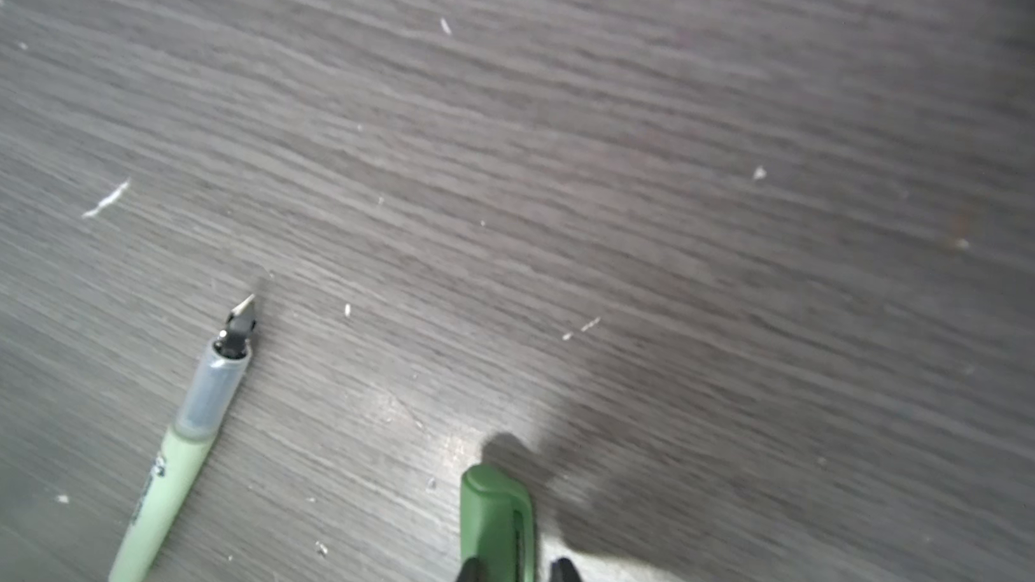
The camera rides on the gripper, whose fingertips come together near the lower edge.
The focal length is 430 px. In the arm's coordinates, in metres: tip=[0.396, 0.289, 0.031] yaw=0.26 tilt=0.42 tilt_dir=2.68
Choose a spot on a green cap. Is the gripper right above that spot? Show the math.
Green cap: at (495, 510)
Where the gripper would land: (524, 557)
Error right in the image ≈ -0.007 m
Error up in the image ≈ 0.011 m
Image right, in the arm's axes = (cos(yaw), sin(yaw)) = (cos(0.26), sin(0.26)) = (0.966, 0.257)
Image up, in the arm's axes = (-sin(yaw), cos(yaw)) = (-0.257, 0.966)
Move = error right × image right + error up × image up = -0.007 × (0.966, 0.257) + 0.011 × (-0.257, 0.966) = (-0.010, 0.009) m
Goal = tip + move = (0.396, 0.289) + (-0.010, 0.009) = (0.386, 0.298) m
Length of the move = √((-0.010)² + 0.009²) = 0.013 m
Lined up (within 0.02 m)? 0.013 < 0.02, so yes
